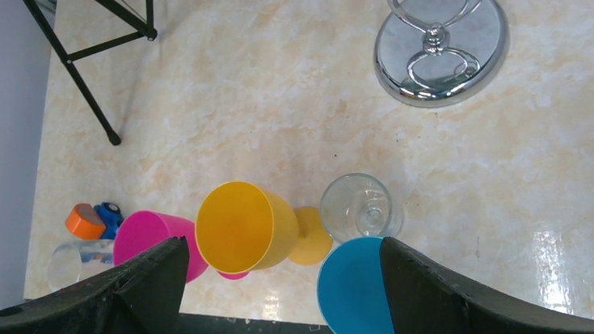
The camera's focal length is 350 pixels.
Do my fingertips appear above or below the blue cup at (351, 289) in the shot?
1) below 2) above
2
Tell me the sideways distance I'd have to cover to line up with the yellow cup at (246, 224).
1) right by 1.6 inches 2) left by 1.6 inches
2
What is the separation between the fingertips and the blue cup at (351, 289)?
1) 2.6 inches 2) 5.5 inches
2
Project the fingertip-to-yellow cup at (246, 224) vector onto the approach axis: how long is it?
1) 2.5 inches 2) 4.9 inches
2
